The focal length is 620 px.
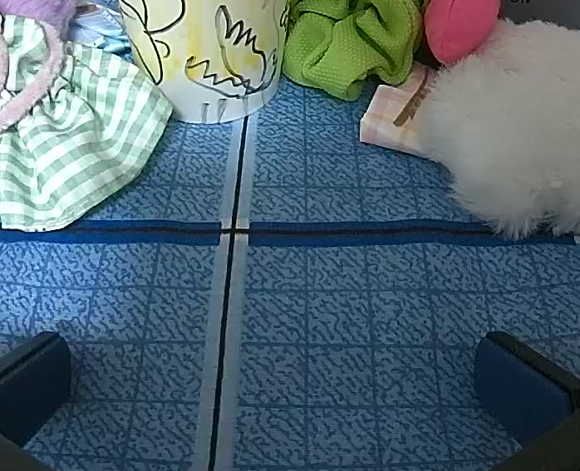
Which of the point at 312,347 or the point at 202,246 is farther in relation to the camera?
the point at 202,246

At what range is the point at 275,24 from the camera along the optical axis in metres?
0.198

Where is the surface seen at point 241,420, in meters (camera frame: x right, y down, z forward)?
(-0.011, 0.044, 0.142)

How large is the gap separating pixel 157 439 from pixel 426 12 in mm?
156

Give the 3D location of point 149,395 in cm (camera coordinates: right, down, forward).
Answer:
(-3.4, 4.0, 14.6)

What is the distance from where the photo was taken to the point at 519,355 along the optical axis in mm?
120

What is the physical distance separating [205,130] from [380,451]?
129 mm

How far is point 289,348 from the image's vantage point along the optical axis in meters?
0.156

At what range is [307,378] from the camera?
0.492 ft

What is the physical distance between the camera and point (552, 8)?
256 mm

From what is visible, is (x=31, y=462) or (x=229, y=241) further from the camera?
(x=229, y=241)

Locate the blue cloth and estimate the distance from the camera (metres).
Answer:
(113,298), 0.164 metres

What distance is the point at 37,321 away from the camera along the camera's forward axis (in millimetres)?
159

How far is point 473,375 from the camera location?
0.150 metres

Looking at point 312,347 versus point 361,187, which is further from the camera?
point 361,187

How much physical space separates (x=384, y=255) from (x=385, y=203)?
2.1 centimetres

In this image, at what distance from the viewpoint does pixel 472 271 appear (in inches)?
6.77

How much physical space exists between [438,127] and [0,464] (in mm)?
148
